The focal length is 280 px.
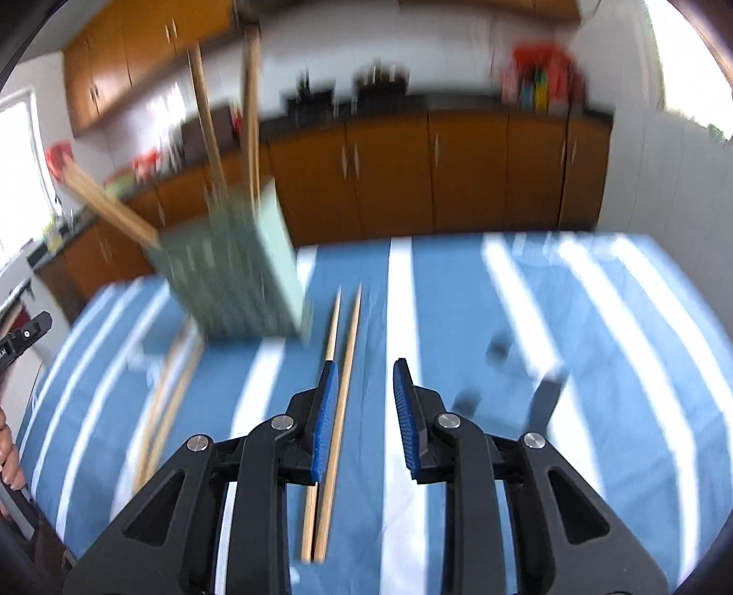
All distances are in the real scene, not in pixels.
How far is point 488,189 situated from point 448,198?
0.22 m

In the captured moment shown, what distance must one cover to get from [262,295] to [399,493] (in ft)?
0.65

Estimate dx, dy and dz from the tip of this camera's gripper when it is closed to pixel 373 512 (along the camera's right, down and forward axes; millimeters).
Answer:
(4, 110, 23)

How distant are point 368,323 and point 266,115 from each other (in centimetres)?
185.1

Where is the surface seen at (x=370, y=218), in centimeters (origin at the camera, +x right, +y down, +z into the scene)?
(2.1, -41.2, 143.2)

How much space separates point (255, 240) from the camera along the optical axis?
20.2cm

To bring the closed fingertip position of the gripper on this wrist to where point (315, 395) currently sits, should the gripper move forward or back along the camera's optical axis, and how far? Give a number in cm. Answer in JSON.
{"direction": "back", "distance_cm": 3.7}

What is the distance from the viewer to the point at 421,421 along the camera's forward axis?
0.08 meters

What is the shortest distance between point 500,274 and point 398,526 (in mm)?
296

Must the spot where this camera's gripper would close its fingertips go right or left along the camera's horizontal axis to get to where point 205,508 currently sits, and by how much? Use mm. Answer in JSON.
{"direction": "left", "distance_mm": 40}

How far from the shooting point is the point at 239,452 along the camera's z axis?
68 millimetres

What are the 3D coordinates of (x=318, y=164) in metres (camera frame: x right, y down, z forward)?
(-0.228, -0.635, 1.239)

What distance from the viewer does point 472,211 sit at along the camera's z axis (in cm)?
139.4

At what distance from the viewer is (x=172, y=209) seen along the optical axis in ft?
4.34

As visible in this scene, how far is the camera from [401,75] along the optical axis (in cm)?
111.2

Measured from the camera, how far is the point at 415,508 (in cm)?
15.0

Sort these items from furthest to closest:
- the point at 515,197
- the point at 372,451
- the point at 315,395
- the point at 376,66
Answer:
the point at 515,197, the point at 376,66, the point at 372,451, the point at 315,395

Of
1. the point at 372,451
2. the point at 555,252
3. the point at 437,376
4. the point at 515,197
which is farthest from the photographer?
the point at 515,197

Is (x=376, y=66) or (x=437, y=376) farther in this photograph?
(x=376, y=66)

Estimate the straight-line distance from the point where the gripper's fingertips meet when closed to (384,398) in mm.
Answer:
107

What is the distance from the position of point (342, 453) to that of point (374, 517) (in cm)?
5.7

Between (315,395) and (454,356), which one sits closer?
(315,395)

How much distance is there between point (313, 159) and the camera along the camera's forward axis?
1218 millimetres

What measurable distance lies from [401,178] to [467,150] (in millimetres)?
365

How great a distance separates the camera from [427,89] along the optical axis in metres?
1.41

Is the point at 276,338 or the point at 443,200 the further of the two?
the point at 443,200

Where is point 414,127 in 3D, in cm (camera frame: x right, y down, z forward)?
(22.1, -78.0, 112.2)
